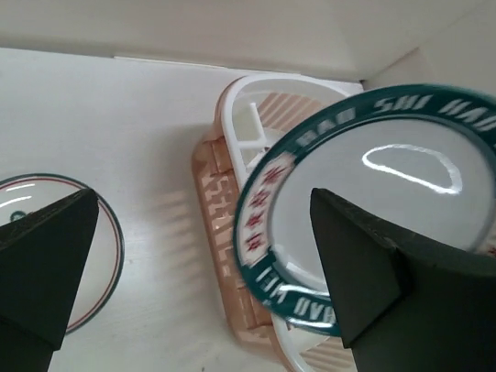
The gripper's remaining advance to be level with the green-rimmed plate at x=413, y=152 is 0.061 metres.
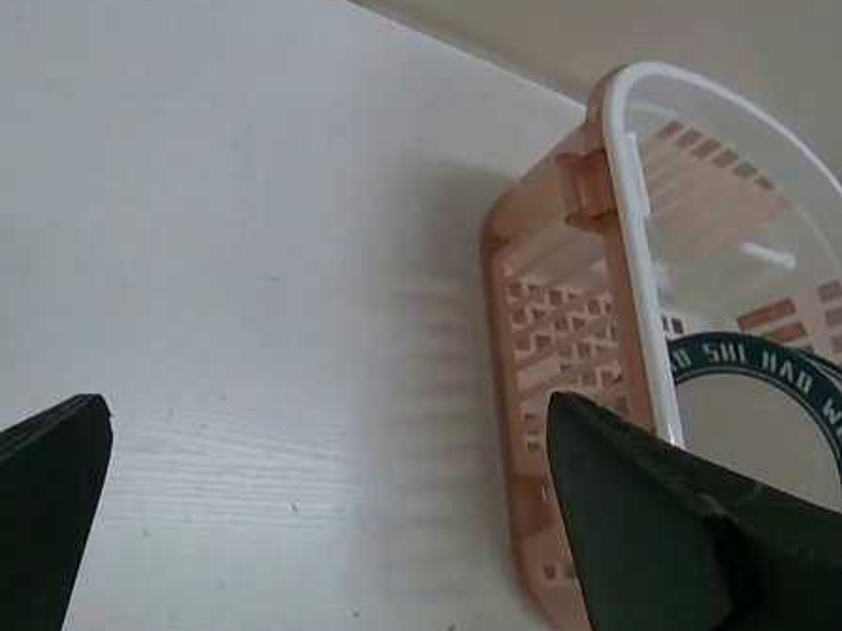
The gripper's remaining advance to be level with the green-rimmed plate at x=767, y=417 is 0.157 metres.
